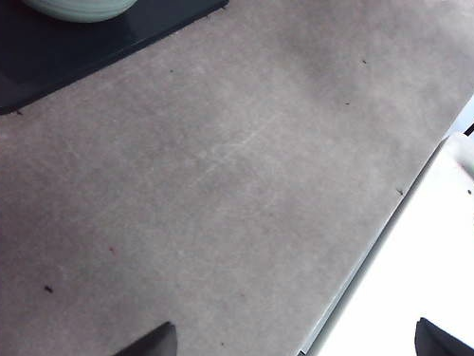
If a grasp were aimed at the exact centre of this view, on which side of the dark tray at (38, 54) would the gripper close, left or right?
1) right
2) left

1) right

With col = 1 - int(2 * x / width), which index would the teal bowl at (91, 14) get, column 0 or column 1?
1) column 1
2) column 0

1) column 1

